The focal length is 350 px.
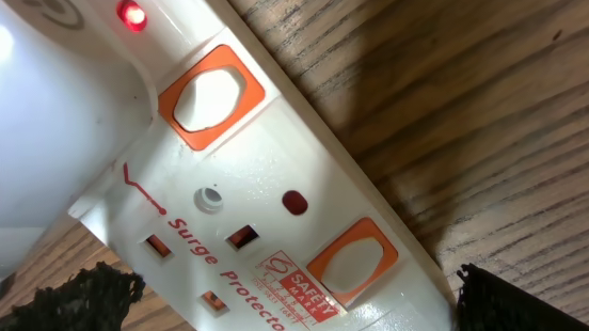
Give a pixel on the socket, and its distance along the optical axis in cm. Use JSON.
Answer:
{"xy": [276, 214], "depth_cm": 8.5}

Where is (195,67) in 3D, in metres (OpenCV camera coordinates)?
(-0.022, -0.021, 0.076)

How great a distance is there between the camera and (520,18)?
0.08 m

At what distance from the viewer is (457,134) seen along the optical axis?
97mm

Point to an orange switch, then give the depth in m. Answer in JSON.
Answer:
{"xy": [211, 95], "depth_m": 0.077}

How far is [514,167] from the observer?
0.323 ft

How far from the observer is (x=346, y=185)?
8.5 centimetres

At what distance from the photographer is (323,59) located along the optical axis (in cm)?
9.4

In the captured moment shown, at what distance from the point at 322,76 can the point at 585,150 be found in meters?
0.07

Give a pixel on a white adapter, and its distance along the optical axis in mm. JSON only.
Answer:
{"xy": [21, 128], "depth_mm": 48}

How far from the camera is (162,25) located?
7.3 centimetres

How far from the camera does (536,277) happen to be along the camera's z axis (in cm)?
11.1

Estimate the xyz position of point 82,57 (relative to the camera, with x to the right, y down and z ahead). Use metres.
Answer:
(-0.032, -0.016, 0.051)

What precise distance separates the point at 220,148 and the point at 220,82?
1.5cm

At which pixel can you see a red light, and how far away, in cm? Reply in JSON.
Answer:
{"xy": [131, 15], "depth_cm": 7.2}

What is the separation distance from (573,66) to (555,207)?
0.04 meters

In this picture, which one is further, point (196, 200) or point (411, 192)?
point (411, 192)

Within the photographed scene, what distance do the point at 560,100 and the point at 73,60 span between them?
11.0 centimetres

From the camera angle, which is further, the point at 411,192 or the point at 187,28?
the point at 411,192

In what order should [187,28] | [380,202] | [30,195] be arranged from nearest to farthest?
[30,195], [187,28], [380,202]

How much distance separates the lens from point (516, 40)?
0.281 ft
